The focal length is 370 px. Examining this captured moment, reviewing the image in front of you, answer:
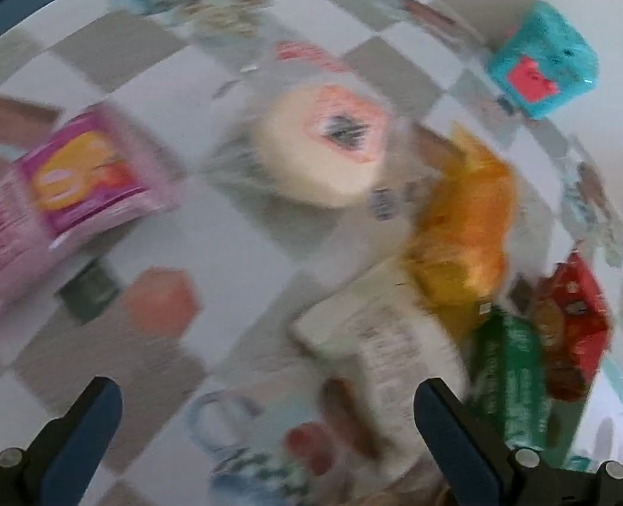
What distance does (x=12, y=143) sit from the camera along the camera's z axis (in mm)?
132

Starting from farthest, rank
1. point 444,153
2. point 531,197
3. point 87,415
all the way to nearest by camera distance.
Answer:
point 531,197, point 444,153, point 87,415

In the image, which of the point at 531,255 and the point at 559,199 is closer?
the point at 531,255

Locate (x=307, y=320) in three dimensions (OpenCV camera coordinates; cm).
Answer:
(-0.1, 2.8, 15.3)

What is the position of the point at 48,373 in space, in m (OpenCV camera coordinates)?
(-0.106, 0.048, 0.114)

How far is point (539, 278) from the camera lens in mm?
223

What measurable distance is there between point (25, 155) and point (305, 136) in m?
0.110

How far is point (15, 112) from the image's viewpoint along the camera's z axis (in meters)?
0.136

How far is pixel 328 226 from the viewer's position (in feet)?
0.575

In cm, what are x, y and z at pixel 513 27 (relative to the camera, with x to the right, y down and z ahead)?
(21.5, -23.2, 27.9)

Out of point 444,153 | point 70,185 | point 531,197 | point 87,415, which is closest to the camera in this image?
point 87,415

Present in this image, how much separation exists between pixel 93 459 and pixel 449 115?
273 millimetres

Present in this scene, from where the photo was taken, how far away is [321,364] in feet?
0.508

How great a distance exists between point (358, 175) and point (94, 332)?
125 millimetres

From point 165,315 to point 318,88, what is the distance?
112 mm

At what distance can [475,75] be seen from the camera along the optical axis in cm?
27.0

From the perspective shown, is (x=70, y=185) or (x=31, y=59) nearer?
(x=70, y=185)

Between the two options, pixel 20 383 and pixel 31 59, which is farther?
pixel 31 59

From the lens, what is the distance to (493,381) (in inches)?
6.25

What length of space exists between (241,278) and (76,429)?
0.095 metres

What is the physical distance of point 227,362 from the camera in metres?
0.142

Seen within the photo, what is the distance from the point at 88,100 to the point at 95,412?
155mm

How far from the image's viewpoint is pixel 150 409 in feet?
0.412
